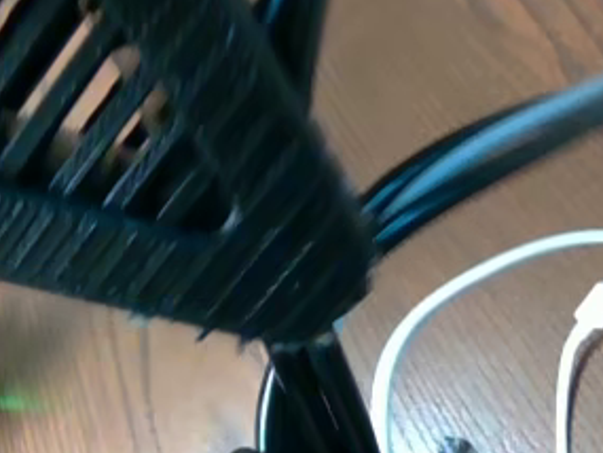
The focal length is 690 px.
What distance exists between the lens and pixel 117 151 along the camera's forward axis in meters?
0.066

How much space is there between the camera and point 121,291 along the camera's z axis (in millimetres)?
69

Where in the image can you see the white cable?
[595, 242]

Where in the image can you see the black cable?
[320, 447]

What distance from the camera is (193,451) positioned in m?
0.334

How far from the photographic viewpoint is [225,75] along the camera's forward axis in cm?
6.2

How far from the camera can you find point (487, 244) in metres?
0.291

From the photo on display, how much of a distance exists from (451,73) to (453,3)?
40 millimetres

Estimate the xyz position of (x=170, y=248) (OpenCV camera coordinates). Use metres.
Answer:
(-0.013, 0.002, 0.067)

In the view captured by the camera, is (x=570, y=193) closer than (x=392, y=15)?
Yes

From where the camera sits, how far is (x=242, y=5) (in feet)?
0.202

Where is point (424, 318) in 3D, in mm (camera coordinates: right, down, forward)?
(54, 40, 294)

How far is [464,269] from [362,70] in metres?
0.127

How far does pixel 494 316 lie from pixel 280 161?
0.760 ft

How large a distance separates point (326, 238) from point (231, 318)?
1.3 cm

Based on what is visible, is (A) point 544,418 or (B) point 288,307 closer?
(B) point 288,307

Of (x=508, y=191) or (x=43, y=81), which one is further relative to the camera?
(x=508, y=191)

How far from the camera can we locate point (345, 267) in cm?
7.1

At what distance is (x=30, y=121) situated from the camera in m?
0.064
